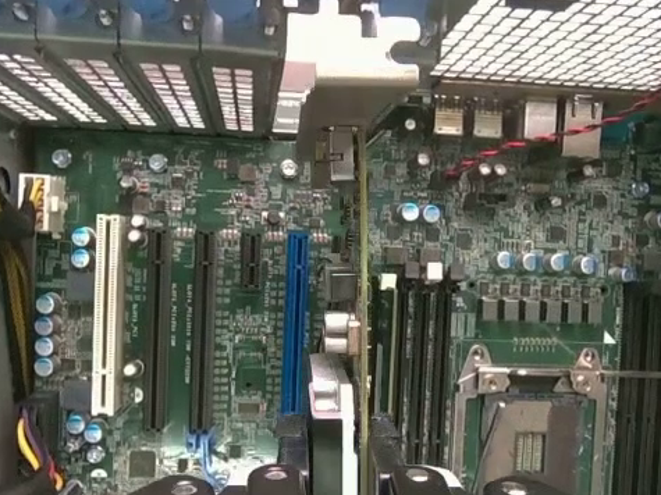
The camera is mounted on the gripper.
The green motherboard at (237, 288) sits 24.6 cm from the camera.
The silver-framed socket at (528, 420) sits 26.2 cm from the camera.
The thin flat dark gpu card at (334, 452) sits 13.0 cm from the camera.
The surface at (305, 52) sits 14.7 cm from the camera.
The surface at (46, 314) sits 23.0 cm from the camera.
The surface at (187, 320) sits 24.3 cm from the camera.
